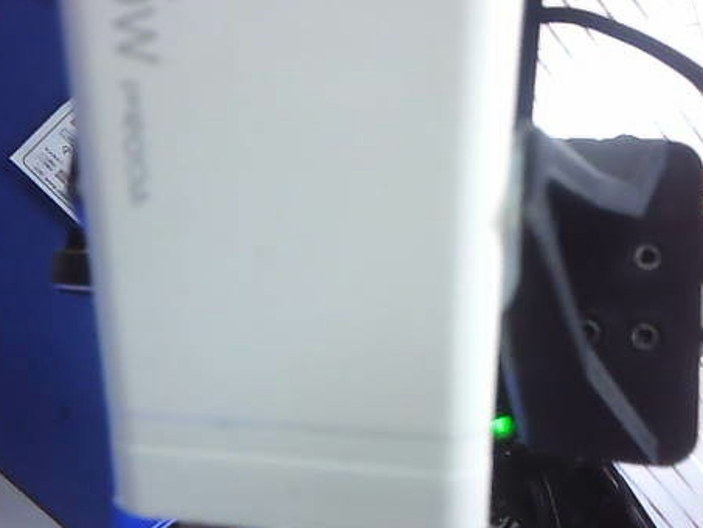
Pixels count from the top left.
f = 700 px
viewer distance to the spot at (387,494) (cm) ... 7.5
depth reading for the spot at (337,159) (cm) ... 6.7
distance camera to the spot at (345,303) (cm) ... 7.0
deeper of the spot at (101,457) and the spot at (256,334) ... spot at (101,457)
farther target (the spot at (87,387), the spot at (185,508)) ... spot at (87,387)
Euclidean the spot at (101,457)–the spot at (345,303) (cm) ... 63.1
